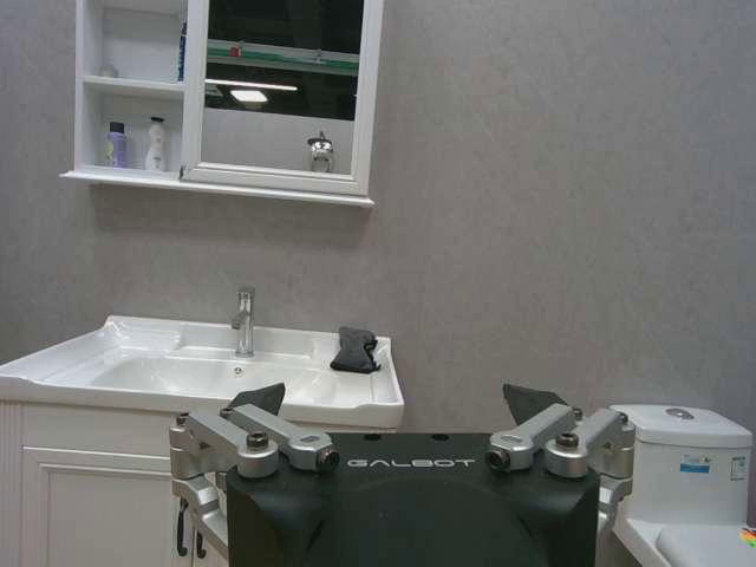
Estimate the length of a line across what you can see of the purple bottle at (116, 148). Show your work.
Actual size ≈ 11.7 cm
Opposite edges: (116, 122), (116, 167)
Apparent size = 167 − 122 = 45 px
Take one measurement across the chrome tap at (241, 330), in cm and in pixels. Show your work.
Actual size ≈ 19.1 cm
Opposite edges: (241, 356), (243, 287)
Apparent size = √((243 − 241)² + (356 − 287)²) = 69 px
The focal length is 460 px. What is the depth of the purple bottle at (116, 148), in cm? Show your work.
Distance from the camera = focal length × actual size / apparent size = 460 × 11.7 / 45 = 119.6 cm
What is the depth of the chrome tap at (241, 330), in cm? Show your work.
Distance from the camera = focal length × actual size / apparent size = 460 × 19.1 / 69 = 127.3 cm
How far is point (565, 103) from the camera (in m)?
1.26
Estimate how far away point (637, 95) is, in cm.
126.2
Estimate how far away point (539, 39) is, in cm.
123.6
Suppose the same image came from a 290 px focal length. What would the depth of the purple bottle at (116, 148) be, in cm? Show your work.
Distance from the camera = focal length × actual size / apparent size = 290 × 11.7 / 45 = 75.4 cm
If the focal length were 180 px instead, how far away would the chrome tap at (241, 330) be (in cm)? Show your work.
Distance from the camera = focal length × actual size / apparent size = 180 × 19.1 / 69 = 49.8 cm
